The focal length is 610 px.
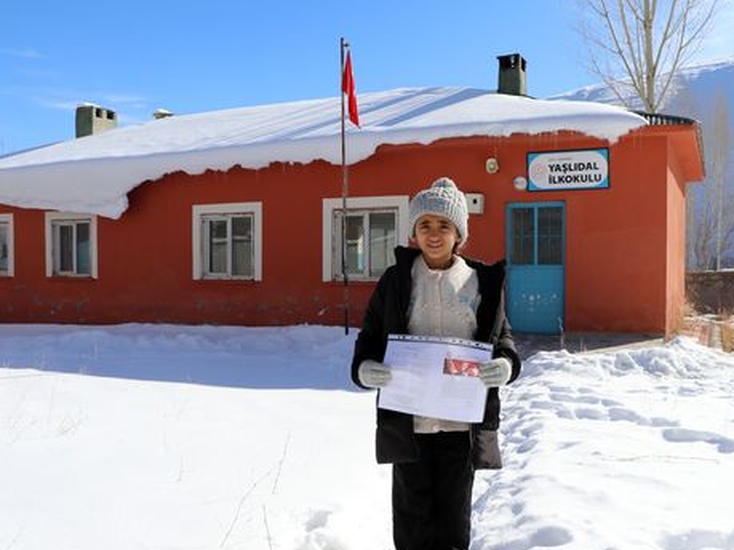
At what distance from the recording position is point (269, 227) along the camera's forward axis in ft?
32.7

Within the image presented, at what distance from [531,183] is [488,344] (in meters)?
6.66

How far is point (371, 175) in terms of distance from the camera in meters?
9.22

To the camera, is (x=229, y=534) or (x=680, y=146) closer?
(x=229, y=534)

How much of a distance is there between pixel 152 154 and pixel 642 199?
766cm

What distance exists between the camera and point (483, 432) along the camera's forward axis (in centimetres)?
219

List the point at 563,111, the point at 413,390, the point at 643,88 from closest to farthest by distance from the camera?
the point at 413,390
the point at 563,111
the point at 643,88

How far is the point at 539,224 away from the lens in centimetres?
844

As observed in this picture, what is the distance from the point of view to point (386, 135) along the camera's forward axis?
28.2 ft

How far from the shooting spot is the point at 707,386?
5.70 metres

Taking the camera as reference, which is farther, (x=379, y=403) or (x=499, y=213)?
(x=499, y=213)

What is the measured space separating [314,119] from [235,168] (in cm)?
185

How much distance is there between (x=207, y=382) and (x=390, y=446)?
4109 mm

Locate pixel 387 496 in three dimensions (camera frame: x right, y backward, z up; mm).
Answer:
(111, -3173, -1157)

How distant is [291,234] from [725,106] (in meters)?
26.3

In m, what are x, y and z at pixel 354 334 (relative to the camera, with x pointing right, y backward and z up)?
(-0.17, -8.40, -0.83)

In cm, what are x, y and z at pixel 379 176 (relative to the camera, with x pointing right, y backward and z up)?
(20, -917, 149)

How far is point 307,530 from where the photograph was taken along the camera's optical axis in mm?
2660

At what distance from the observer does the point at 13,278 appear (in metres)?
12.2

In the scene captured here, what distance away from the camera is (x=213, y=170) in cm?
1021

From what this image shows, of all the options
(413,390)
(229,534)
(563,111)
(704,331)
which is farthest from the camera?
(704,331)

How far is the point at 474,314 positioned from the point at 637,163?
22.1 ft
